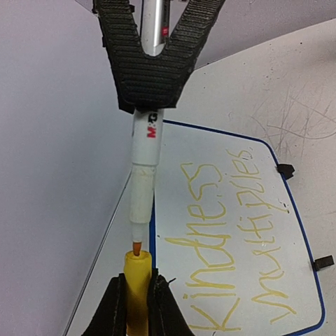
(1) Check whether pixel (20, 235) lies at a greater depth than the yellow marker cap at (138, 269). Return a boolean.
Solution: True
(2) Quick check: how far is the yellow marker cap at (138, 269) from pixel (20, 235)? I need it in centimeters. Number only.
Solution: 57.2
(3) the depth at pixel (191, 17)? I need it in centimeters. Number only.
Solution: 6.3
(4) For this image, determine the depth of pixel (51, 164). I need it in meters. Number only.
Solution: 0.578
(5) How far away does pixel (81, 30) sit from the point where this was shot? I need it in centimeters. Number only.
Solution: 63.8
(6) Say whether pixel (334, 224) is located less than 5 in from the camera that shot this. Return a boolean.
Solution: False
